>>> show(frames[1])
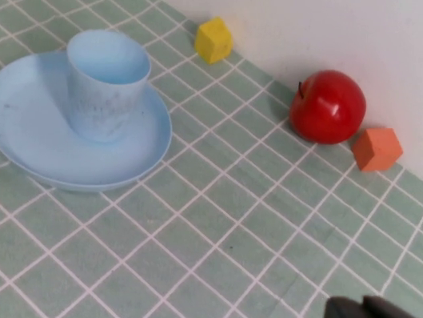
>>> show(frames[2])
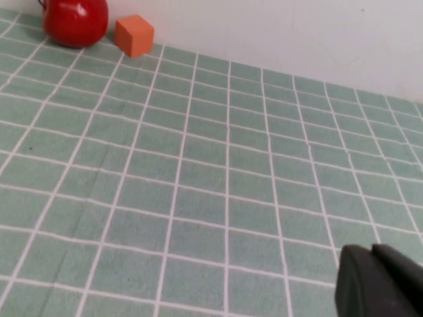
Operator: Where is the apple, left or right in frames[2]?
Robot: left
